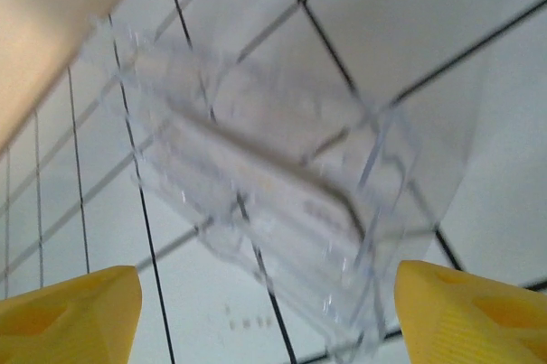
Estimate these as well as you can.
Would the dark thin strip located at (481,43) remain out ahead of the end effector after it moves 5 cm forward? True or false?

True.

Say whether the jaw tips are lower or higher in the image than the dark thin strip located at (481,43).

The jaw tips are lower in the image.

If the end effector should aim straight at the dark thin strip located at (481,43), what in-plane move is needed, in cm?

Depth aside, aligning with the dark thin strip located at (481,43) needs a move of 10.3 cm right and 4.3 cm up.

